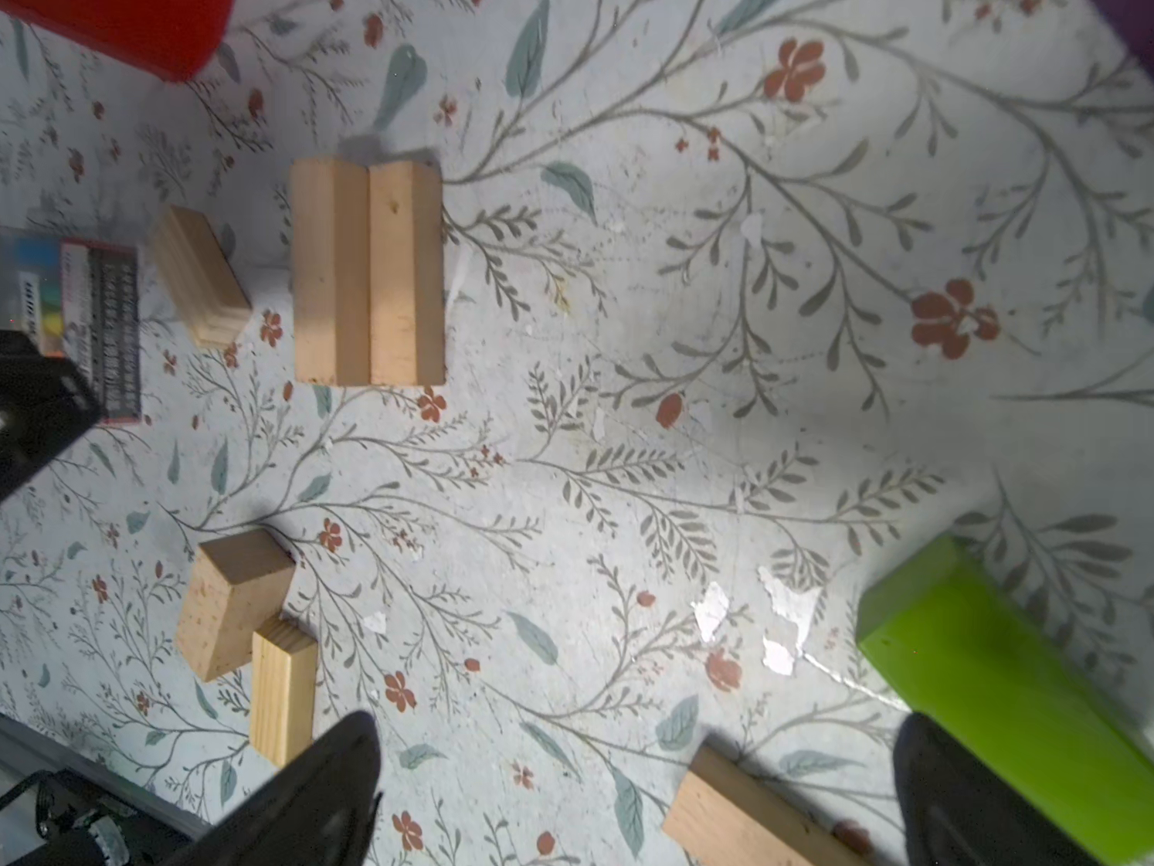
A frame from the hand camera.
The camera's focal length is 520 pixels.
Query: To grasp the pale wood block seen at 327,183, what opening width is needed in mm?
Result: About 27 millimeters
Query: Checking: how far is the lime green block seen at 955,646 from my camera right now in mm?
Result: About 113 millimeters
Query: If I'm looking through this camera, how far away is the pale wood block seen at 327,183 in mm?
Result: About 180 millimeters
